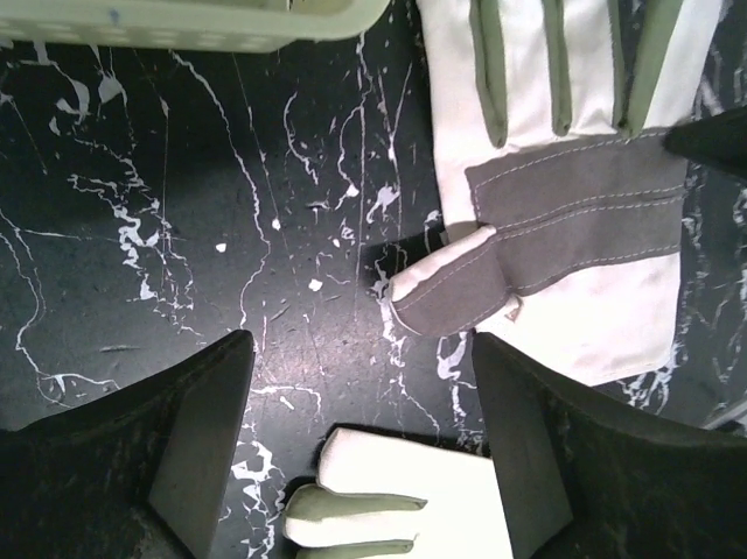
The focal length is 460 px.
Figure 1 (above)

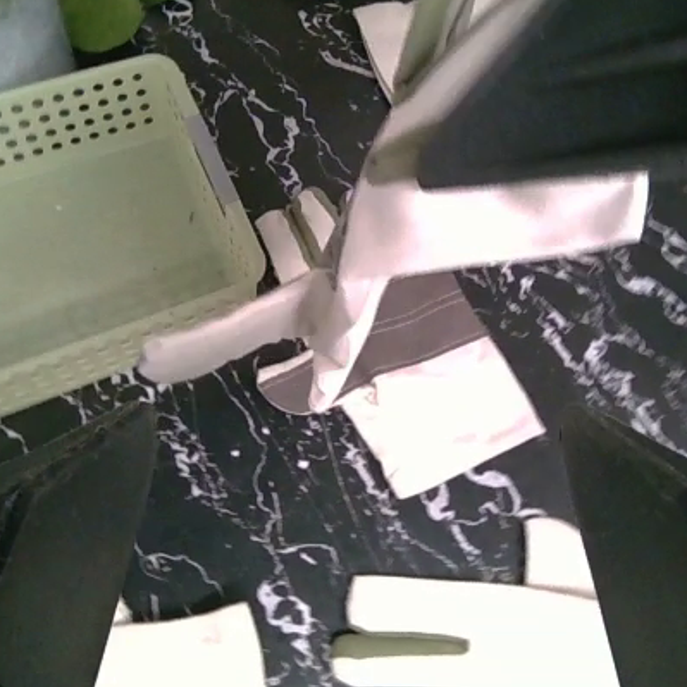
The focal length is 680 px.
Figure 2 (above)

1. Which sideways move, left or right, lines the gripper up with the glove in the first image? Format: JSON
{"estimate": "right"}
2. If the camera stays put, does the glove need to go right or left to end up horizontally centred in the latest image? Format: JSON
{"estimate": "left"}
